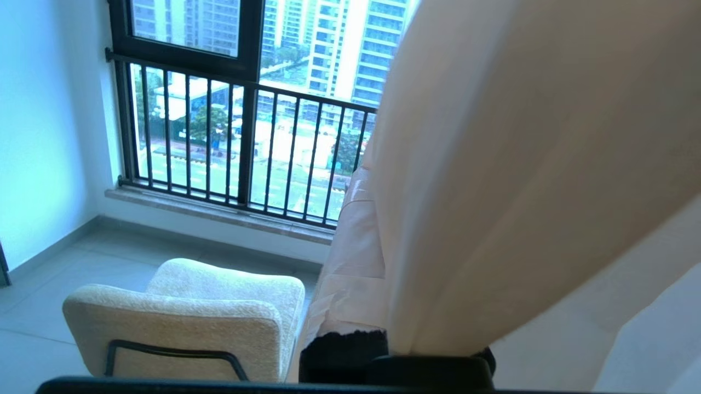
Q1. Give me the depth of the point at <308, 220>.
A1. 2.28 metres

Q2. How far do you reckon the point at <314, 148> is from the point at <192, 166>?
A2. 0.80 metres

Q3. What is the depth value of the point at <314, 148>?
A3. 2.05 metres

